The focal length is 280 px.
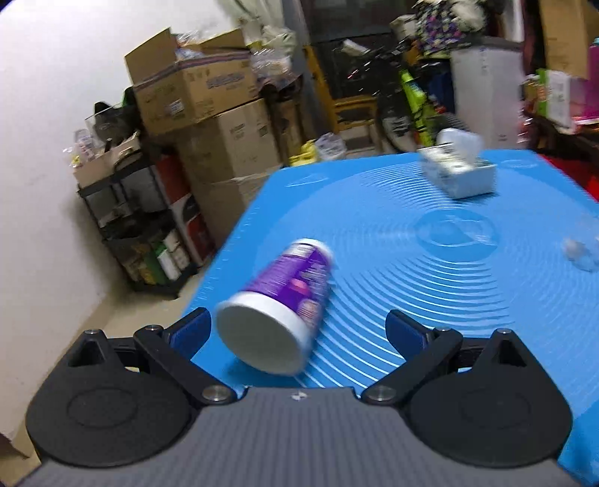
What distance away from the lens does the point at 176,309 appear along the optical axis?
992 millimetres

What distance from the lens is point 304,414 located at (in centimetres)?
5.2

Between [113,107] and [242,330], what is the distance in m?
1.054

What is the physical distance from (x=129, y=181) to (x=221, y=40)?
741 mm

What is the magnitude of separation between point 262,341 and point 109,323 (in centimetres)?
116.0

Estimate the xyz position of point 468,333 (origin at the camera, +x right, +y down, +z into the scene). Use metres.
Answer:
(0.145, 0.076, 0.201)

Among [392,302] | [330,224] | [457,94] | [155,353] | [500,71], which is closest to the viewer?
[155,353]

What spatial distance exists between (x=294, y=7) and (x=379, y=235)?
2.320m

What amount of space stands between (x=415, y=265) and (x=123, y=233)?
1.055m

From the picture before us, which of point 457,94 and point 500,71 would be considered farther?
point 457,94

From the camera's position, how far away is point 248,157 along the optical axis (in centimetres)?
103.1

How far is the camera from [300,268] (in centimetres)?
23.3

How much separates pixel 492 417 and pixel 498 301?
228 mm

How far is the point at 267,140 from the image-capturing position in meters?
1.171

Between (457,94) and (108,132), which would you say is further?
(457,94)

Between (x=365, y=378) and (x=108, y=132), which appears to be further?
(x=108, y=132)

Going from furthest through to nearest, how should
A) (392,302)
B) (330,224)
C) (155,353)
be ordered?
(330,224), (392,302), (155,353)

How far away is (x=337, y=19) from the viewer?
217.0 cm

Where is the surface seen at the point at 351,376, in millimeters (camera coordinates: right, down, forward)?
(41, 104, 200)

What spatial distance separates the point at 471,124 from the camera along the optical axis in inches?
55.20

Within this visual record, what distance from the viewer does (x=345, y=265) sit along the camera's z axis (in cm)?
31.6

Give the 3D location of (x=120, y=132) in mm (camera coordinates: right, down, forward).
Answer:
(-675, -423, 829)

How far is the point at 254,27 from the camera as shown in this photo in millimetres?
1489
